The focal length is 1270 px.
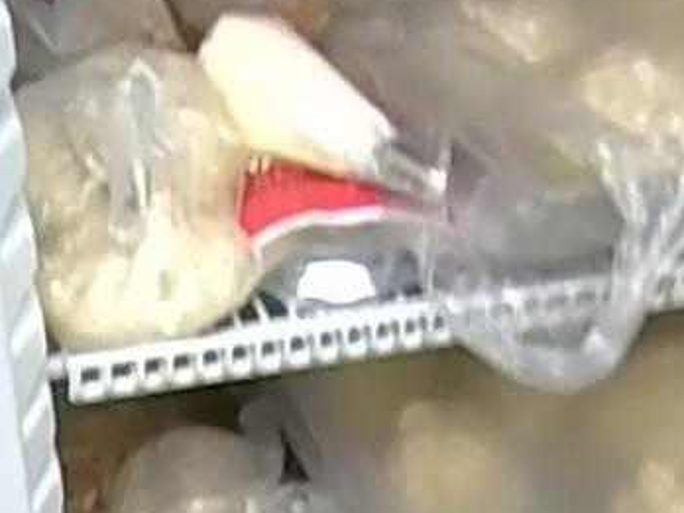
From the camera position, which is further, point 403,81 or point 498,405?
point 498,405

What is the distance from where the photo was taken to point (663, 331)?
80.3cm

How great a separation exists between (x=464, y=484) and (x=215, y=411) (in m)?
0.197

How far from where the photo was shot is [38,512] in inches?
19.62

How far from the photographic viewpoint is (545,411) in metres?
0.766

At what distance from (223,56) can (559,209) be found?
0.550ft

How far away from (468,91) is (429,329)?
0.101 meters

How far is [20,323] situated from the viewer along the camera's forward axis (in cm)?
45.6

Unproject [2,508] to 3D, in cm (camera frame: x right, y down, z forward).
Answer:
(-12.0, 8.9, 43.8)

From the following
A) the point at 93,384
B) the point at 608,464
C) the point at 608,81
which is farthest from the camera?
the point at 608,464

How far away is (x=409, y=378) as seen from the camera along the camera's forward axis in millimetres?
762

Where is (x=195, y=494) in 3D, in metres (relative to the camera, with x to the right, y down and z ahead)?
(-0.089, 0.146, 0.773)

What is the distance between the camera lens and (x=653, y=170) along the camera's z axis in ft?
1.529

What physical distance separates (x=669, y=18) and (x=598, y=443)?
266 millimetres

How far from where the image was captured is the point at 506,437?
0.751 meters

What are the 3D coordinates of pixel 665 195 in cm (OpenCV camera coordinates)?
(11.0, -2.0, 46.3)

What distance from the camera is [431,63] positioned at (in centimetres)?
54.9

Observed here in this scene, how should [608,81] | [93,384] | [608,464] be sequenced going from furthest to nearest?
[608,464] > [608,81] > [93,384]

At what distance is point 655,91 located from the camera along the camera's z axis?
0.528m

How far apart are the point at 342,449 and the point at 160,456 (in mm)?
124

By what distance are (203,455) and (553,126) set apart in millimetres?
346

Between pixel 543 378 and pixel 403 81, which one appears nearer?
pixel 543 378

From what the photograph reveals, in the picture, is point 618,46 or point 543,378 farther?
point 618,46
